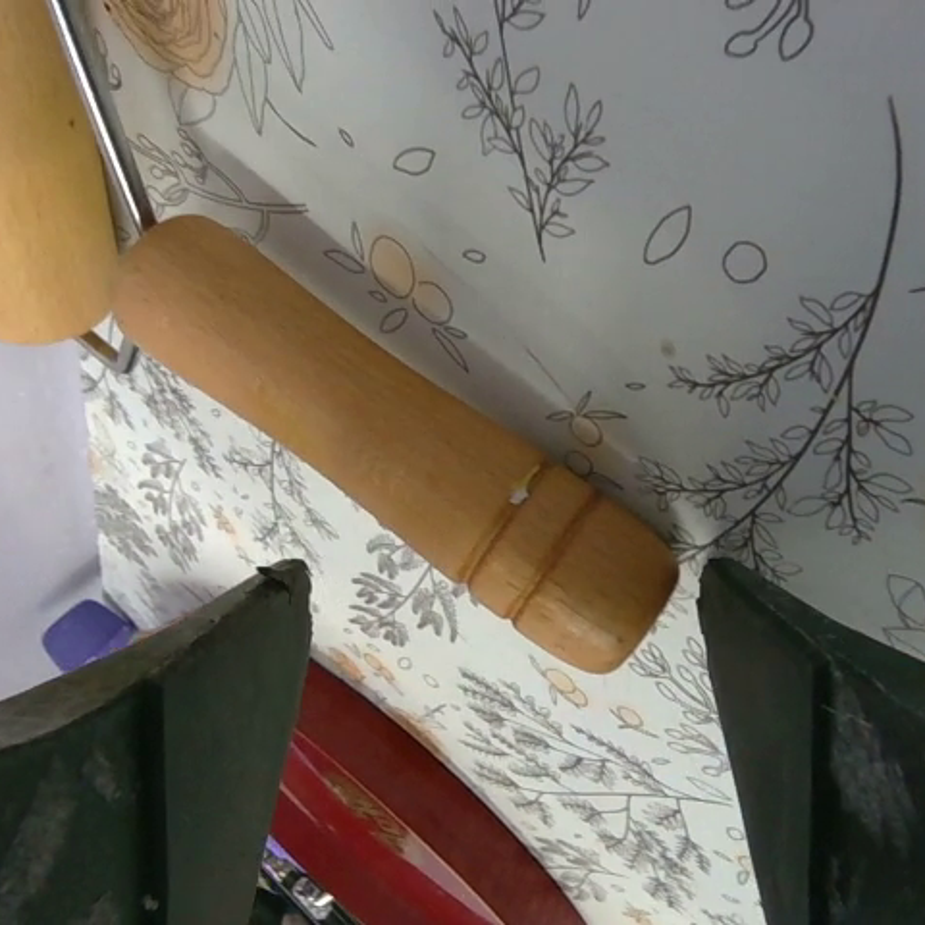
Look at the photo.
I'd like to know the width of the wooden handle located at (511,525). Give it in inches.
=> 1.0
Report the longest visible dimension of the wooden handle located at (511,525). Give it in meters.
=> 0.115
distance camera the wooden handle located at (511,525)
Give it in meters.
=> 0.140
